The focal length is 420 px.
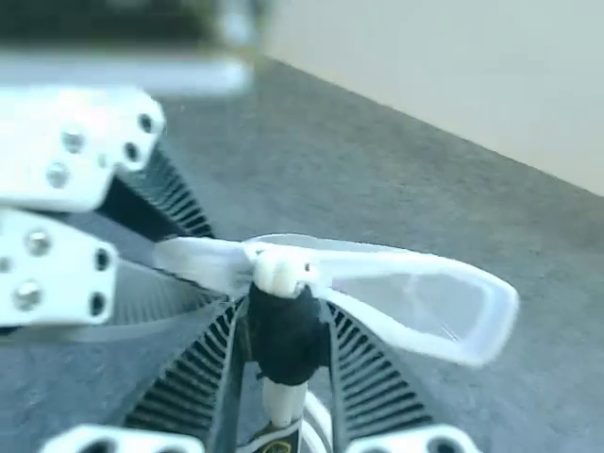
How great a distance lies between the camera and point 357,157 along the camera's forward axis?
1.469 ft

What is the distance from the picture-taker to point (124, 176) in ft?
0.410

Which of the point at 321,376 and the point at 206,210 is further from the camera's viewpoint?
the point at 206,210

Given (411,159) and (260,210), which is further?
(411,159)

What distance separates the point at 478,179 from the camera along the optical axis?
18.18 inches

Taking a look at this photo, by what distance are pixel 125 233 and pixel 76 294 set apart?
9.55 inches

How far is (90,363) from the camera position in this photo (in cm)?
25.8

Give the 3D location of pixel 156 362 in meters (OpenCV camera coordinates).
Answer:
(-0.097, 0.084, 0.265)

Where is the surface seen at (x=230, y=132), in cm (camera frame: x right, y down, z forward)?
(-8.4, -9.6, 43.3)

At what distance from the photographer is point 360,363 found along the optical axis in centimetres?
9.7

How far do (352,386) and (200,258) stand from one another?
0.260ft

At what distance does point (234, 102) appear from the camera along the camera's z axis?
1.540 ft

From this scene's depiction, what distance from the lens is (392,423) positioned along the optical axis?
81mm

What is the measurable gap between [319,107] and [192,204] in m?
0.367

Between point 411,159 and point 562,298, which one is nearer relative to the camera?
point 562,298

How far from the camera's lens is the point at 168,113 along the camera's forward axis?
0.434m

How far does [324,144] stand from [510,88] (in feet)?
0.688

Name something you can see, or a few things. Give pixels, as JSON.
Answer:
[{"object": "pouch", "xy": [425, 304]}]
